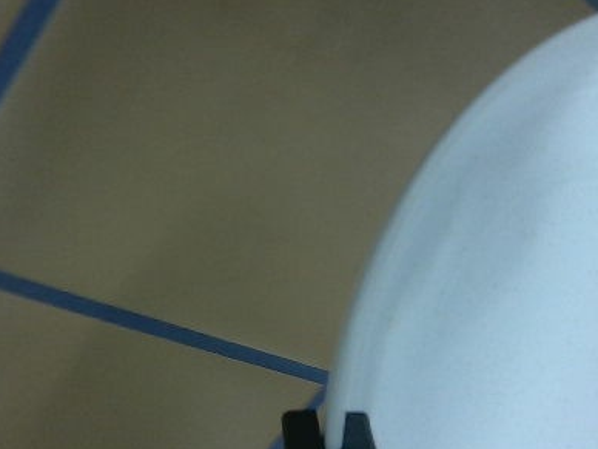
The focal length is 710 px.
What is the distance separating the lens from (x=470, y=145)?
0.587 ft

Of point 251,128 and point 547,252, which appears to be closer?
point 547,252

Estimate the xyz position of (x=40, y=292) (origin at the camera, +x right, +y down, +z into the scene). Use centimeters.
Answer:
(-11.3, 3.0, 30.9)

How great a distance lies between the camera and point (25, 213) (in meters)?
0.286

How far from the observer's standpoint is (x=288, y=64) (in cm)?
29.1

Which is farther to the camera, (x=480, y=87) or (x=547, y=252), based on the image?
(x=480, y=87)

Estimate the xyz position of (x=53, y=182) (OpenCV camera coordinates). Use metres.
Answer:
(-0.098, -0.017, 0.282)

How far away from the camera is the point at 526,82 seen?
17.5 cm

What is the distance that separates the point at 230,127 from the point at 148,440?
185mm

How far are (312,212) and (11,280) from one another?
13.7 cm

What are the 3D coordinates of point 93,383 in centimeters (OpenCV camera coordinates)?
(-10.0, 7.7, 34.8)

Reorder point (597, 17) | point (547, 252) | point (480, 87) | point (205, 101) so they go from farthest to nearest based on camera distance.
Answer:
point (480, 87) > point (205, 101) > point (547, 252) > point (597, 17)

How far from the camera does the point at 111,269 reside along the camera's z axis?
0.315m

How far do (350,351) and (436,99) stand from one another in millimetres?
181

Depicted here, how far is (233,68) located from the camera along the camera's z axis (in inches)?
11.13

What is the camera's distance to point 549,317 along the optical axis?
0.202 m

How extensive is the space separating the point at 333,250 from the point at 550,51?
196 mm

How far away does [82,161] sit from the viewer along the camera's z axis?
28.2cm

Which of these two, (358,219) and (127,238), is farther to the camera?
(358,219)

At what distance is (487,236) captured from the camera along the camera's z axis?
0.194m

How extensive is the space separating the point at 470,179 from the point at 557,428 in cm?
7.6

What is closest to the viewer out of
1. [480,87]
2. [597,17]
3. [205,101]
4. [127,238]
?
[597,17]
